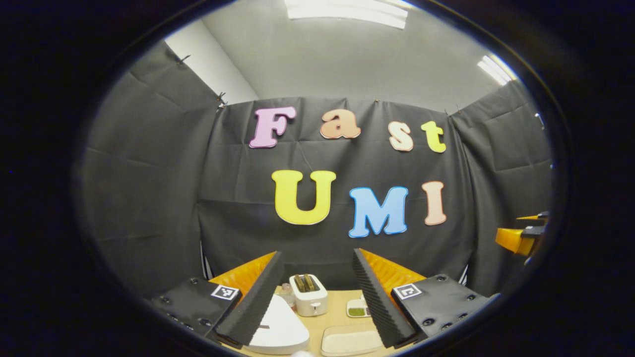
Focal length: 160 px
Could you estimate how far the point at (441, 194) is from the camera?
34.1 inches.

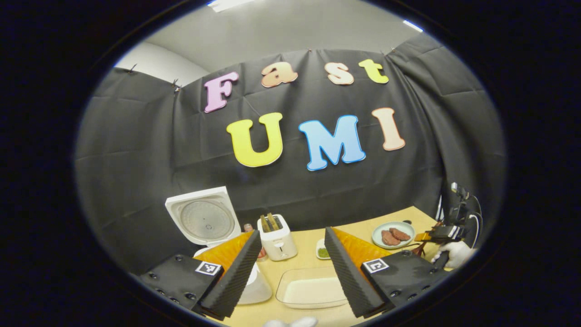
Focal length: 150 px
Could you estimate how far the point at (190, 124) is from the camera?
34.9 inches.

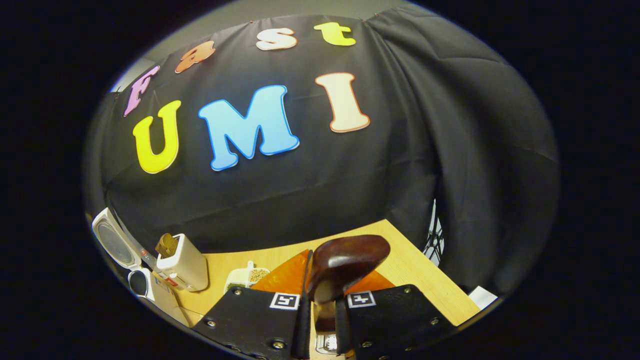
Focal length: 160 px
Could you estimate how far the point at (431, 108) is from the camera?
18.3 inches.

